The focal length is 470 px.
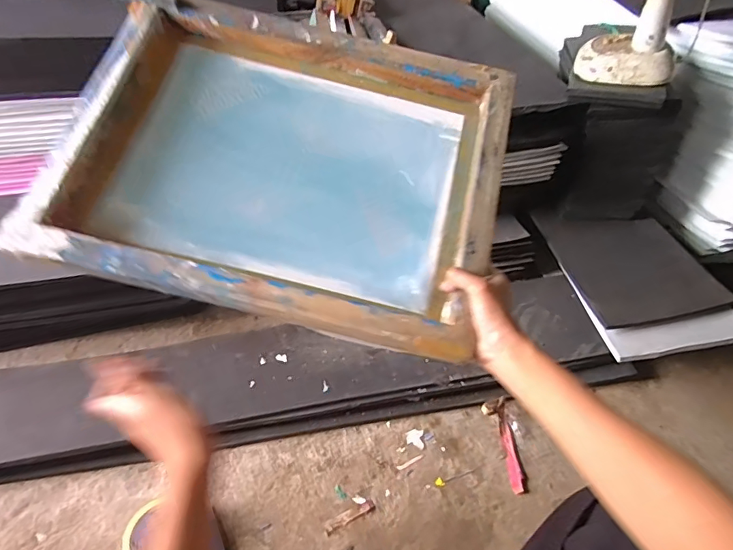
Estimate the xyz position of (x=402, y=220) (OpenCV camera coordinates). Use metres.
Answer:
(0.039, -0.060, 0.511)

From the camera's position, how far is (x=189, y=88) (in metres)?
0.542

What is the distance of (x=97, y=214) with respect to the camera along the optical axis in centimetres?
49.2

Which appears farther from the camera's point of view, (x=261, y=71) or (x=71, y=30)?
(x=71, y=30)

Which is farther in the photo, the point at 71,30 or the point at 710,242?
the point at 71,30

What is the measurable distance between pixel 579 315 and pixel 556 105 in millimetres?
396

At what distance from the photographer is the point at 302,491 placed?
778 millimetres

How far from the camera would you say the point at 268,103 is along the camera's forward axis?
546 millimetres

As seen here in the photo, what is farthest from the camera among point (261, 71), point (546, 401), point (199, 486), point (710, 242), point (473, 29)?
point (473, 29)

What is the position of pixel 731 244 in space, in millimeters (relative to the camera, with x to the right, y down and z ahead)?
(784, -66, 984)

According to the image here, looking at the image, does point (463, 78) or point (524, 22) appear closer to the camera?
point (463, 78)

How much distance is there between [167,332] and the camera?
3.367ft

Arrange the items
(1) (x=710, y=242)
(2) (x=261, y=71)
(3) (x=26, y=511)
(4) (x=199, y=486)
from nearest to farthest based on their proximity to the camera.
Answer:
1. (4) (x=199, y=486)
2. (2) (x=261, y=71)
3. (3) (x=26, y=511)
4. (1) (x=710, y=242)

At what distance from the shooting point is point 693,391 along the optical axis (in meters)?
0.863

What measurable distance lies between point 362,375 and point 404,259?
16.01 inches

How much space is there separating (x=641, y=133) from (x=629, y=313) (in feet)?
1.115

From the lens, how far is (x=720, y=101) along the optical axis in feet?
2.961

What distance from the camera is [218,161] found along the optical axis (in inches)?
20.64

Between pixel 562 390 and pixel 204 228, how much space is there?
383 millimetres

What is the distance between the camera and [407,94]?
575 mm

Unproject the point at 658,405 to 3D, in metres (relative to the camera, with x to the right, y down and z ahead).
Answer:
(0.534, 0.237, 0.850)

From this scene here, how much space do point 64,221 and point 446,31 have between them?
0.995m

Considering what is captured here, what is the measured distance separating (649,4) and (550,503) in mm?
822
